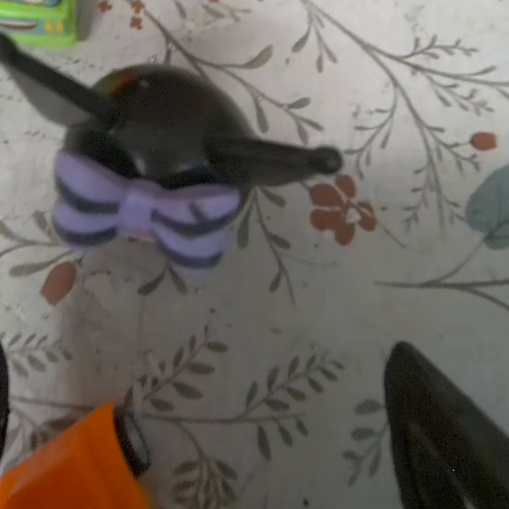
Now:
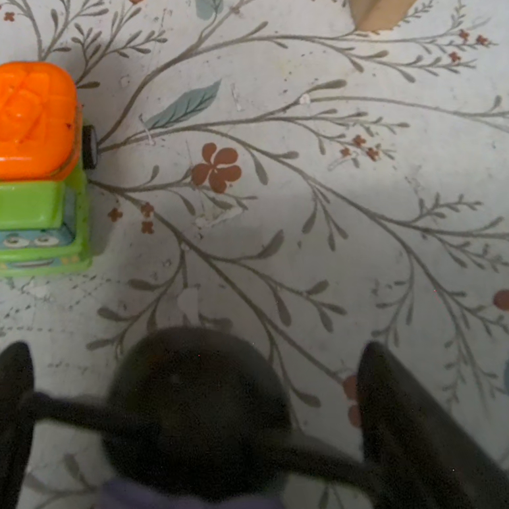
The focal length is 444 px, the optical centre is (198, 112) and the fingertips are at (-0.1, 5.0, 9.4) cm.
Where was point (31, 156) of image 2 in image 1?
out of view
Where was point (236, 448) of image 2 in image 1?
[198, 144]
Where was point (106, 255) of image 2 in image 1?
[91, 42]
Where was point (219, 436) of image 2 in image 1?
[183, 134]
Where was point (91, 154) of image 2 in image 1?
out of view
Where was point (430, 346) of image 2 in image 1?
[400, 171]
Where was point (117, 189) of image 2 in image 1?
out of view
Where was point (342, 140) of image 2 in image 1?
out of view
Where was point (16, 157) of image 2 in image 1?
out of view
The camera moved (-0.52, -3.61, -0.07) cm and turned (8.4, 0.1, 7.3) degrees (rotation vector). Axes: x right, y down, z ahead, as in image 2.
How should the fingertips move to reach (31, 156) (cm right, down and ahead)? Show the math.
In image 1: out of view, so can't triangulate
Estimated depth ≈ 10.8 cm
Right of the camera = (x - centre x) × depth / focal length = (31 - 198) × 10.8 / 444 = -4.1 cm
Down from the camera = (y - centre y) × depth / focal length = (156 - 112) × 10.8 / 444 = 1.1 cm
Offset = (right, down, depth) - fingertips = (-4.1, 1.1, 10.8) - (-0.1, 5.0, 9.4) = (-4.0, -3.9, 1.4) cm
Between the fingers? no
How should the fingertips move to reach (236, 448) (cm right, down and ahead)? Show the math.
In image 1: (198, 144)
Lens distortion: small, but non-square pixels can throw off triangulation
Estimated depth ≈ 7.5 cm
Right of the camera ≈ 0.7 cm
Down from the camera ≈ 5.3 cm
Offset = (right, down, depth) - fingertips = (0.7, 5.3, 7.5) - (-0.1, 5.0, 9.4) = (0.8, 0.3, -1.9) cm
Between the fingers? yes
